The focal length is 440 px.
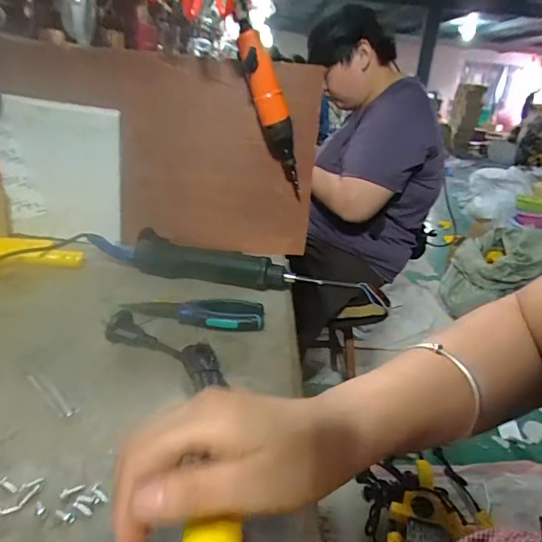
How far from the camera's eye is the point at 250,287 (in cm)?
56.9

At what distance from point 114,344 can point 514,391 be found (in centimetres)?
35.1

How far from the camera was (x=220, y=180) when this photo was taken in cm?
68.5

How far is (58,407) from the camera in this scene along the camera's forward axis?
0.35 meters

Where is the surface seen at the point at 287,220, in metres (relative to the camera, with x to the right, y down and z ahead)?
(0.027, -0.082, 0.709)

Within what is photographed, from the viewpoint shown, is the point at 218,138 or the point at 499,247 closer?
the point at 218,138

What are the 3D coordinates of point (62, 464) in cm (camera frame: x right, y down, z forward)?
(-14.5, 13.5, 30.4)

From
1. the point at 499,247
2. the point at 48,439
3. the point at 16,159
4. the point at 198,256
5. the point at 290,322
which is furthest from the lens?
the point at 499,247

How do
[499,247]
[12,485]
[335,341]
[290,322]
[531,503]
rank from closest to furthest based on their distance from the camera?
[12,485] → [290,322] → [531,503] → [335,341] → [499,247]

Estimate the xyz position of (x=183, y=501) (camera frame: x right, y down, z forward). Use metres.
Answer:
(-0.039, 0.102, 0.193)

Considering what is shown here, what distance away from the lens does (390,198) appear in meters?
1.09

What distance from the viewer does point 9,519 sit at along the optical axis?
0.865ft

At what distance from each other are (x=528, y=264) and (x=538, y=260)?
6.6 cm

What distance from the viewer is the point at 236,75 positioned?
22.22 inches

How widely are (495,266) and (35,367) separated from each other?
206.8 centimetres

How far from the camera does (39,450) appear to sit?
0.31 metres

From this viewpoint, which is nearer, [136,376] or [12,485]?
[12,485]

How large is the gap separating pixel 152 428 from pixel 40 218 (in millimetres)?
583

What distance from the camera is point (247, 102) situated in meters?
0.59

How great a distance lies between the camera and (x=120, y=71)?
0.62 metres

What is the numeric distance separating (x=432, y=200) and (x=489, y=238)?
58.45 inches

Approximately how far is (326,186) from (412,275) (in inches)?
77.29
